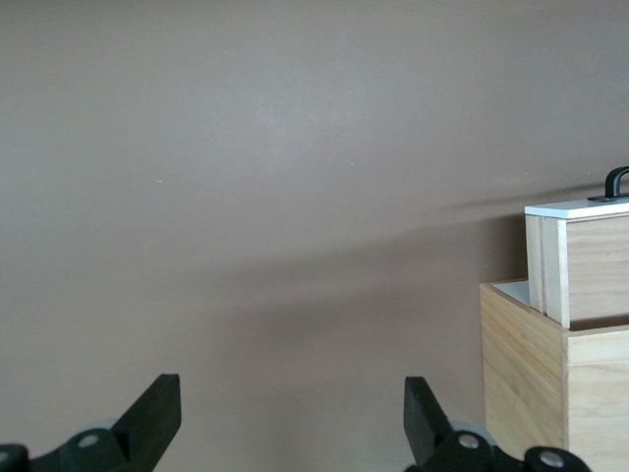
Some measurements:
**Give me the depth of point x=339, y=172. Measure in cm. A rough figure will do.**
approximately 55 centimetres

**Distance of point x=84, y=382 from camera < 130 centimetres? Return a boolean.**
true

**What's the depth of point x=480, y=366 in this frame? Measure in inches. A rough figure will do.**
approximately 24 inches

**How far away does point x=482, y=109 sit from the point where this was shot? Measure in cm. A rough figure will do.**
approximately 54 centimetres

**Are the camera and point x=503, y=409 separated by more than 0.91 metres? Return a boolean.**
false

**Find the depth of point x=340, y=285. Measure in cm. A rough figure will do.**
approximately 58 centimetres

